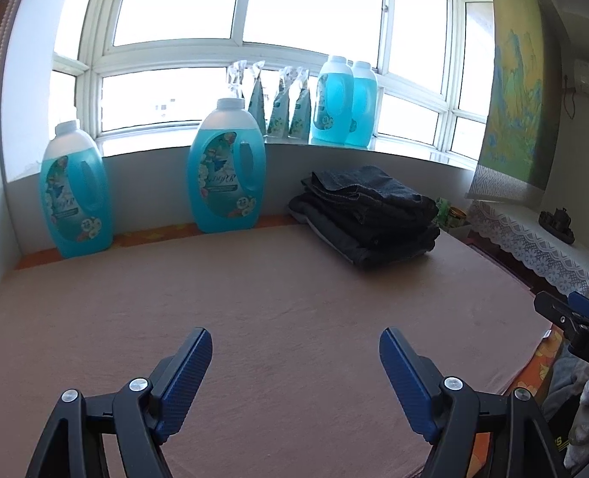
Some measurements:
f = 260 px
Relative to the camera, pixel 100,110 sits at a depth of 78.6 cm.
The camera sees pixel 253,147 at a depth of 47.9 cm.
From the viewpoint of this photo, pixel 236,74 is 58.4 cm away.
Along the camera's viewing axis, pixel 159,285 is 35.0 cm out.
Pixel 503,240 has a depth from the camera of 84.3 cm.
The camera sees pixel 253,279 at a depth of 39.0 cm.
